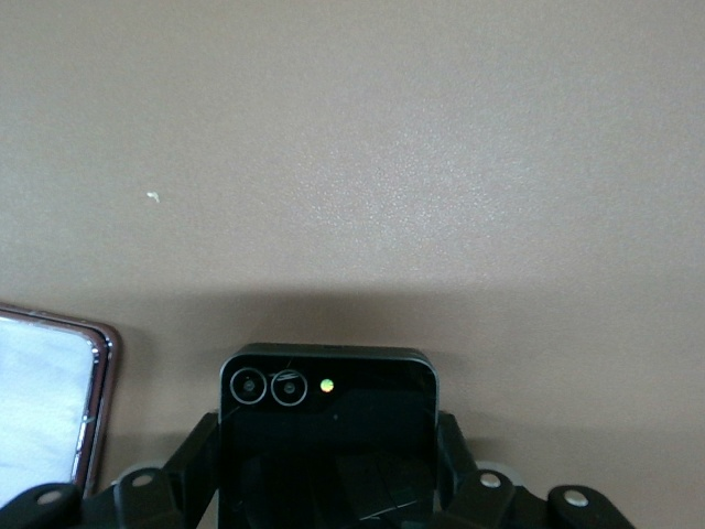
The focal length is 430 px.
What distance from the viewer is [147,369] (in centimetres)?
15.3

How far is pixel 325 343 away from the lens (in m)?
0.152

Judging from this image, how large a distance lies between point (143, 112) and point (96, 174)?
0.091 ft

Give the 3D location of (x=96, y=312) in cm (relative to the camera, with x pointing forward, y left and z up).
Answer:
(15.3, 9.4, -1.6)

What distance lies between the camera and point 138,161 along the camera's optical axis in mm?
151

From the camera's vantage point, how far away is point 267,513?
135 mm

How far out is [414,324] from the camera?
0.495 feet

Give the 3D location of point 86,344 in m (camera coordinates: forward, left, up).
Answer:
(0.139, 0.089, -0.025)

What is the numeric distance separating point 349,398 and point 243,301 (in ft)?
0.167

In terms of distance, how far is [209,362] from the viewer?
153 millimetres

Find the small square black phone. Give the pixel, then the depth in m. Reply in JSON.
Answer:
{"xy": [327, 425], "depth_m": 0.135}

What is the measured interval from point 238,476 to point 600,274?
0.459 feet

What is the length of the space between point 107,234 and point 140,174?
0.080 feet

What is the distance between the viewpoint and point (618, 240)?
149 millimetres

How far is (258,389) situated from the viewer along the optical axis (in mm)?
134
